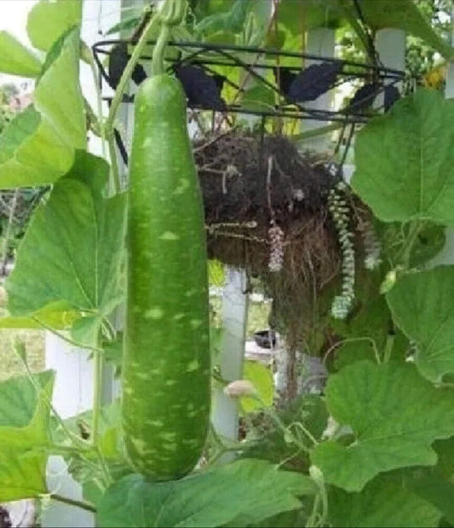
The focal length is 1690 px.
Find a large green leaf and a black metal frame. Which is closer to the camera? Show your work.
Large green leaf: pixel (72, 246), depth ≈ 178.1 cm
Black metal frame: pixel (264, 65), depth ≈ 212.7 cm
Compare the depths: 178.1 < 212.7
Closer to the camera: large green leaf
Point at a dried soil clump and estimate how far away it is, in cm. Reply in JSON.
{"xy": [273, 223], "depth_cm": 198.8}
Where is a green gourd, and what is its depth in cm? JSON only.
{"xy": [166, 292], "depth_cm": 164.9}
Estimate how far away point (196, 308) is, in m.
1.667
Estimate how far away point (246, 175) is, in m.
1.994
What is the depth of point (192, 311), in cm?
166.5
